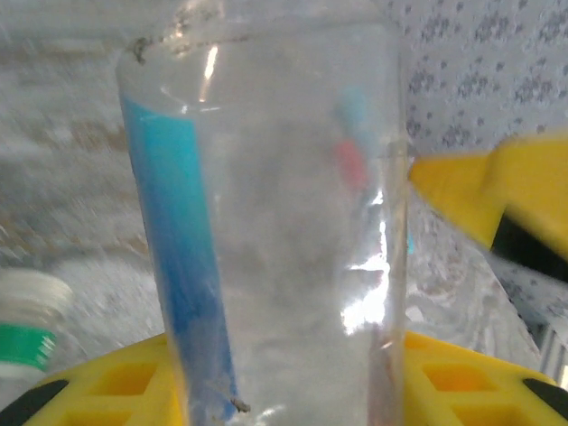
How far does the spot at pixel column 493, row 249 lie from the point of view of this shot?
19.8 centimetres

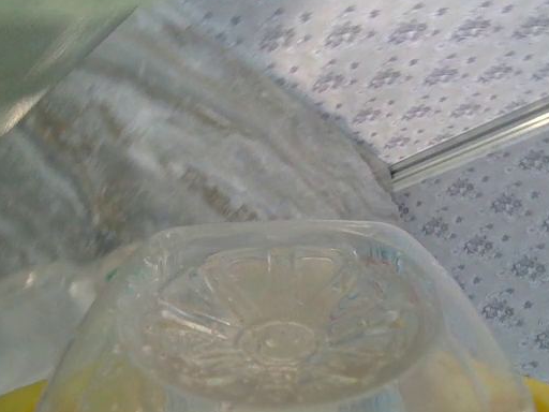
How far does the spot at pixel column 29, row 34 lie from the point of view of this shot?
13.6 centimetres

